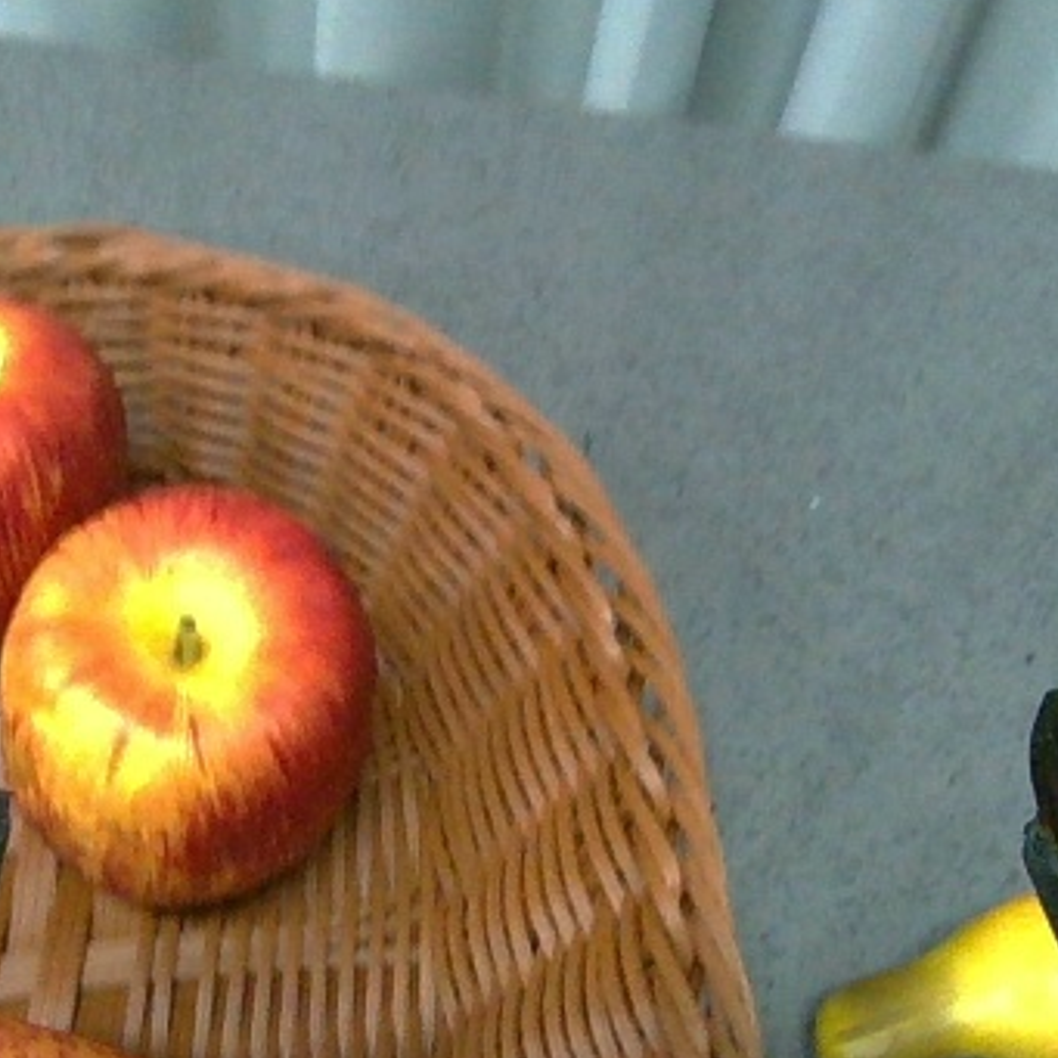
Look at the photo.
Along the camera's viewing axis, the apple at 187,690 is 20 cm out.
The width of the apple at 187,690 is 6 cm.
